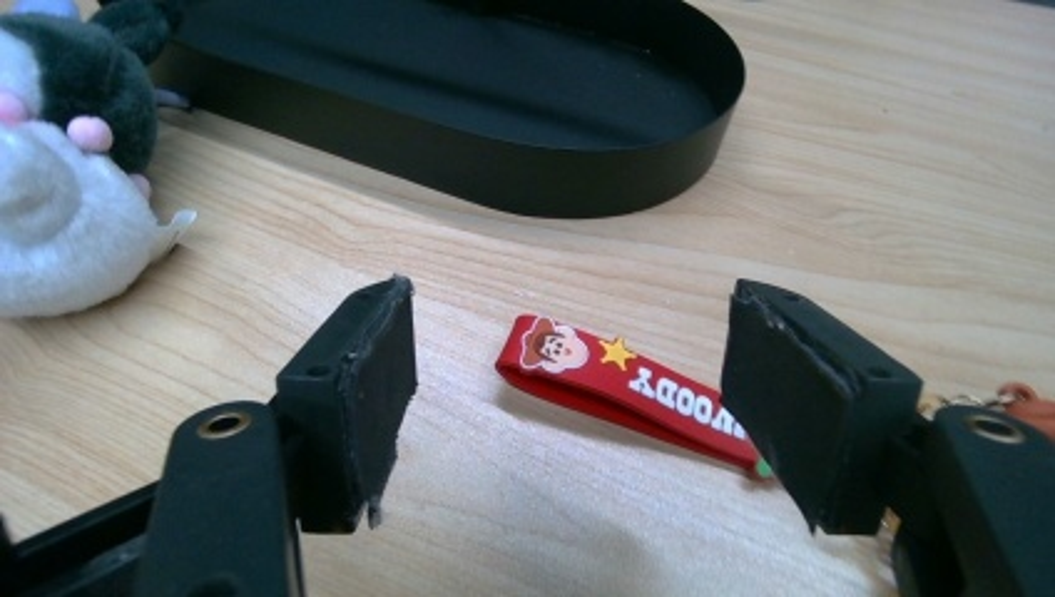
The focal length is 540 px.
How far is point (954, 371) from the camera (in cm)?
16.3
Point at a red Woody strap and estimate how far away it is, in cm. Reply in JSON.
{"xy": [576, 369], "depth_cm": 13.8}
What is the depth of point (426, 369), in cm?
15.2
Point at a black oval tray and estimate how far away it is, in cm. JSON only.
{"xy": [543, 105], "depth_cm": 24.2}
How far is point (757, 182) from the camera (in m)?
0.219
